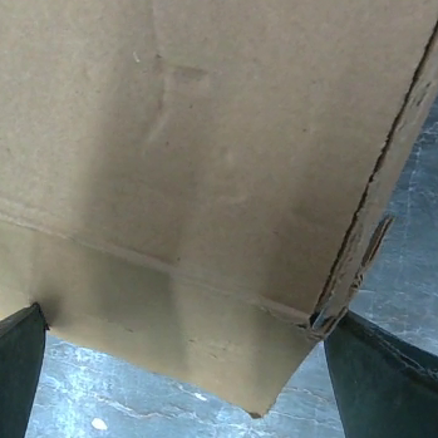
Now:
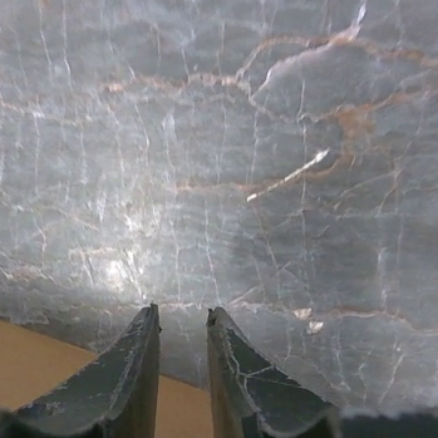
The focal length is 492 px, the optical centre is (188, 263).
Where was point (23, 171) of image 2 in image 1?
out of view
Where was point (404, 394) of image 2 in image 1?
out of view
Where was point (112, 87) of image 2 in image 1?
out of view
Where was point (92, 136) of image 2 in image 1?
out of view
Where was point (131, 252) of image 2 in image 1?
out of view
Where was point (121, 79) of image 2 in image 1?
out of view
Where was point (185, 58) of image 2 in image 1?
out of view
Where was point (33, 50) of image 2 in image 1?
out of view
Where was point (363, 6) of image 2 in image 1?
out of view
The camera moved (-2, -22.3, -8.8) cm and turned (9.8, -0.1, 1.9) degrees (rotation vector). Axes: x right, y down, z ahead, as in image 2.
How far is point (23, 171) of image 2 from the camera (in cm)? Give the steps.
In image 1: out of view, so can't triangulate
Depth by eye ≈ 20.3 cm
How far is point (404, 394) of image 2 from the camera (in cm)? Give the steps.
In image 1: out of view, so can't triangulate
Depth by eye ≈ 19.0 cm
